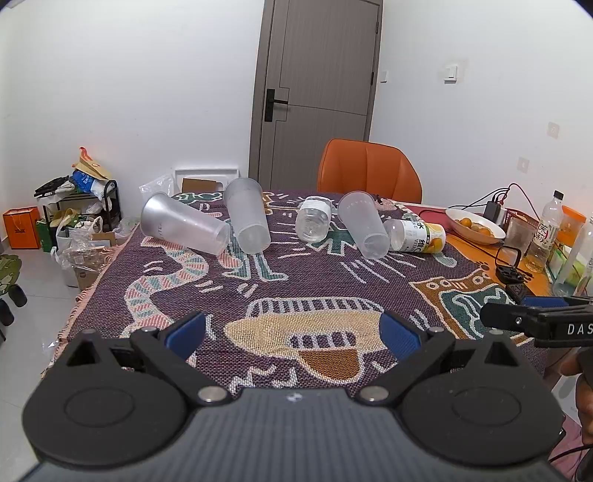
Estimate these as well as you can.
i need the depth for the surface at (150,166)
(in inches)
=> 66.5 inches.
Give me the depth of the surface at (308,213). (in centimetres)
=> Around 49.6 centimetres.
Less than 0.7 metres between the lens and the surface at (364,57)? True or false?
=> false
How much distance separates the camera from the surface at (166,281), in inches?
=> It's 14.3 inches away.
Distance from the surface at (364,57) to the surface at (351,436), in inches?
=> Close to 85.4 inches.
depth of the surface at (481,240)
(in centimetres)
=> It's roughly 60.8 centimetres from the lens.
